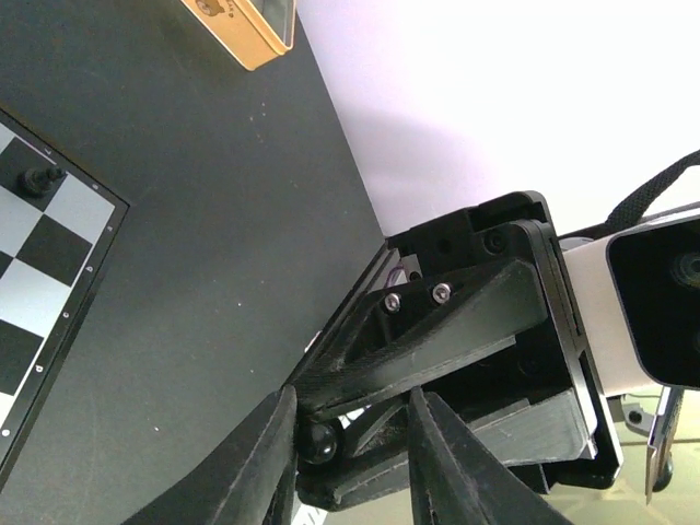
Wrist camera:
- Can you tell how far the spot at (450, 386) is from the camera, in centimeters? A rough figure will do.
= 15
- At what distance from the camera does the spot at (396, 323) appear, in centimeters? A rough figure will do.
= 15
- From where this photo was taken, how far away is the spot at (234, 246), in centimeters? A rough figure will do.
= 40
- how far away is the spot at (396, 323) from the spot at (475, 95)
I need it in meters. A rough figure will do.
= 0.64
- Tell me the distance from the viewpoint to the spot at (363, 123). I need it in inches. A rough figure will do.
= 30
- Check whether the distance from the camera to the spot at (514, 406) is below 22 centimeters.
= yep
